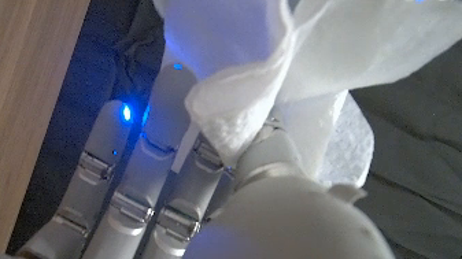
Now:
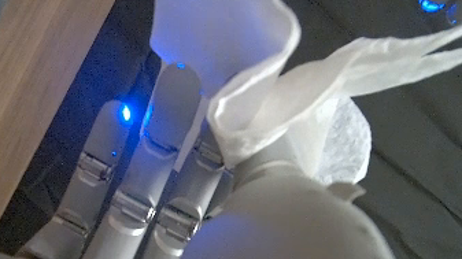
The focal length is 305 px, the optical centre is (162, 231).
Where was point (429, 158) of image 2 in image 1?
[393, 154]
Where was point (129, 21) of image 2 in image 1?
[80, 95]
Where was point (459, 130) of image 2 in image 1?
[415, 123]
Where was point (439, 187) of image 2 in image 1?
[410, 179]
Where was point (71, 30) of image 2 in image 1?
[23, 121]
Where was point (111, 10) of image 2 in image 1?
[62, 89]
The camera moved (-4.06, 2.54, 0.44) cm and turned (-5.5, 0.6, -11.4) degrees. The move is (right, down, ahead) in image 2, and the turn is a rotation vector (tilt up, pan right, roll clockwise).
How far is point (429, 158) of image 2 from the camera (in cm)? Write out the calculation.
In image 1: (393, 154)
Lens distortion: small, but non-square pixels can throw off triangulation
Depth by eye: about 55.2 cm
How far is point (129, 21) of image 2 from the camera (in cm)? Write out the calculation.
In image 1: (80, 95)
Lens distortion: small, but non-square pixels can throw off triangulation
Depth by eye: about 47.5 cm
